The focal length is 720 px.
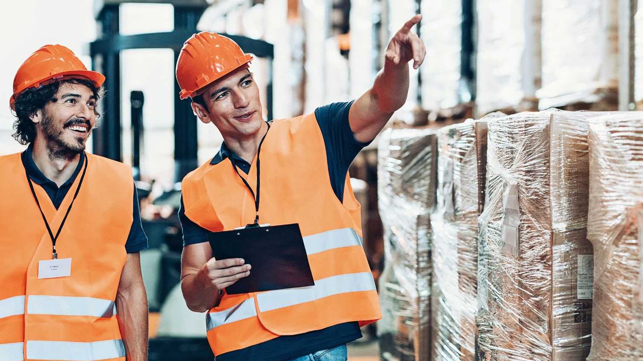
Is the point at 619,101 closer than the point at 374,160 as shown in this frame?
Yes

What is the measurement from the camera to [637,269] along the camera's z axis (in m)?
1.72

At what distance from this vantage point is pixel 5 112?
50.9ft

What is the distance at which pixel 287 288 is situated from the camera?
2.28m

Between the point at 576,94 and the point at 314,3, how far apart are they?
733 centimetres

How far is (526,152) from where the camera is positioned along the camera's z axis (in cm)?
217

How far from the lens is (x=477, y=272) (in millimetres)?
2674

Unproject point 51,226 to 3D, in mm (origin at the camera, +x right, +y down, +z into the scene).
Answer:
(-923, 158, 2481)

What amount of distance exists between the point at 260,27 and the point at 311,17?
8.93 feet

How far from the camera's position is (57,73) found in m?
2.54

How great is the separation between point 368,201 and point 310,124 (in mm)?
6051

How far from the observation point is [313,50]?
11519mm

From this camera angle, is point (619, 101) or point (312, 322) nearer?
point (312, 322)

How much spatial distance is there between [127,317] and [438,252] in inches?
54.2

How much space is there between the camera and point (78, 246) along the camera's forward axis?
99.0 inches

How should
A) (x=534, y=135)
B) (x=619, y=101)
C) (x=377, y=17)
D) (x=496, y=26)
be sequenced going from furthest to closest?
(x=377, y=17)
(x=496, y=26)
(x=619, y=101)
(x=534, y=135)

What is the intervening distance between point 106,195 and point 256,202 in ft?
2.06

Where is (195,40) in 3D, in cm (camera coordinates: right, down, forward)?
(-44, -48, 250)

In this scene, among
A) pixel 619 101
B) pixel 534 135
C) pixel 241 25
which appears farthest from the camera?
pixel 241 25

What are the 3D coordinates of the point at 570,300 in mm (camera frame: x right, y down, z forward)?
(712, 343, 2063)

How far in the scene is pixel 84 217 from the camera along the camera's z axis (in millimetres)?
2548

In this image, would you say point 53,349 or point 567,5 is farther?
point 567,5

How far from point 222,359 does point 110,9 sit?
5004mm
